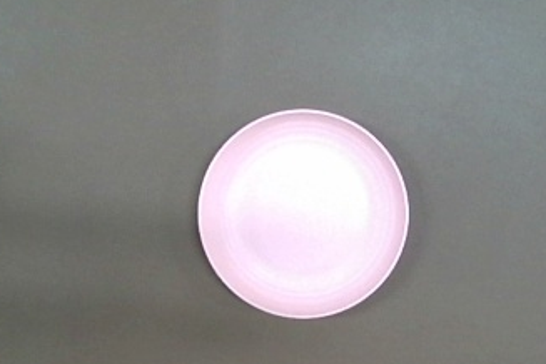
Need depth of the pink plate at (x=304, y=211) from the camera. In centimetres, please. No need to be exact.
About 61 cm
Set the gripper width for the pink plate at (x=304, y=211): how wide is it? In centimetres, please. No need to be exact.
About 20 cm
